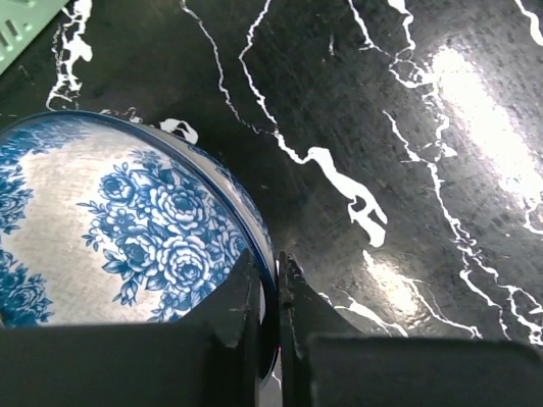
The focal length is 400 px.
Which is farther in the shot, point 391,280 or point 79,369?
point 391,280

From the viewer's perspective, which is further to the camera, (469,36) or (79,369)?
(469,36)

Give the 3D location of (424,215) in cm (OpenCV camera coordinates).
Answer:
(6.5, 0.5, 16.9)

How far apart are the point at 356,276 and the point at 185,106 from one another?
0.351 feet

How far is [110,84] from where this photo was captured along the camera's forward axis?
0.569ft

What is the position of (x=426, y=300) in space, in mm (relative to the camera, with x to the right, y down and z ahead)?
(71, 44, 179)

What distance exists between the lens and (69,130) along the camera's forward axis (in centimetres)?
13.8

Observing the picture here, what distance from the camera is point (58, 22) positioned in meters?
0.170

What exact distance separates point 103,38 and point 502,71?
0.527 feet

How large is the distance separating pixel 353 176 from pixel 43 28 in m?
0.146

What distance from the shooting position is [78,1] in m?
0.166

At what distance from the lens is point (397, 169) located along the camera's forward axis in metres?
0.165

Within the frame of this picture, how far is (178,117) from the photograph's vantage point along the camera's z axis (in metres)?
0.173

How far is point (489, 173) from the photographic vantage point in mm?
160

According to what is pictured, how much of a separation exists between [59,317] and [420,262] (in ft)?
0.506

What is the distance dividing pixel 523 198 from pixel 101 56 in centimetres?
18.6

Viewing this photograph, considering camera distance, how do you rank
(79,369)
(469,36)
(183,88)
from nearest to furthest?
(79,369) < (469,36) < (183,88)

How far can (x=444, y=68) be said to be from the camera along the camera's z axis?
0.498 ft

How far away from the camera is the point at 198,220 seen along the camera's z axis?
0.168m

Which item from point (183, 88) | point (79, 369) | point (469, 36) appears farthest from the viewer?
point (183, 88)

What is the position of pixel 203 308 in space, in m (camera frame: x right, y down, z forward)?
(-0.015, 0.024, 0.090)
